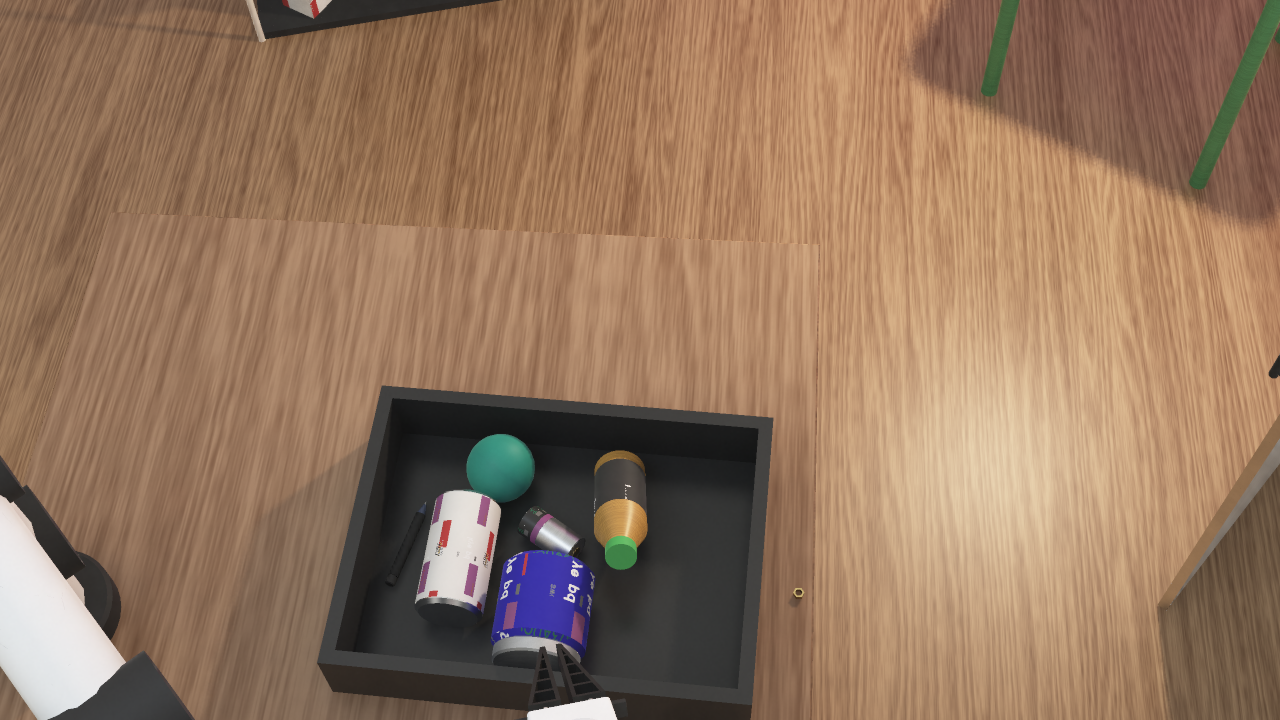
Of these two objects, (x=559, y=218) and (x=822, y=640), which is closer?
(x=822, y=640)

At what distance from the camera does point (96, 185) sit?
2.606 m

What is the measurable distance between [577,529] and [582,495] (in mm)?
39

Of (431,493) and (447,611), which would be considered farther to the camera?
(431,493)

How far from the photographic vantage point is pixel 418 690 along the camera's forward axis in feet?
4.773

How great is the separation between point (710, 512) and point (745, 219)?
1.038 metres

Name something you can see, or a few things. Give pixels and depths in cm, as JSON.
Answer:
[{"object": "jar", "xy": [541, 608], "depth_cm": 142.6}, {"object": "battery", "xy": [550, 533], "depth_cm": 153.0}]

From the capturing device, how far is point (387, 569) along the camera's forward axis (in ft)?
5.082

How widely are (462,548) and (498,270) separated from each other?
383 millimetres

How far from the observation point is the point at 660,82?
8.850ft

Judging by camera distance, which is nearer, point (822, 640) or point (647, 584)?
point (647, 584)

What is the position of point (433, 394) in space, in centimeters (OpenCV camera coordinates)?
(-21.0, 3.5, 157.3)

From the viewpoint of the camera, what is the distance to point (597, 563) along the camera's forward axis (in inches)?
60.89

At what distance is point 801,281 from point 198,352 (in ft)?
2.199

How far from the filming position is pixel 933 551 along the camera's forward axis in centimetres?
220.6

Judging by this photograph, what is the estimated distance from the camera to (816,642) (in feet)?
7.012

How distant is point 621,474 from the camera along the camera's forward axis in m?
1.525

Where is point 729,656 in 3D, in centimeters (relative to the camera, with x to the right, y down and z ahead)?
(8.6, 28.6, 149.1)
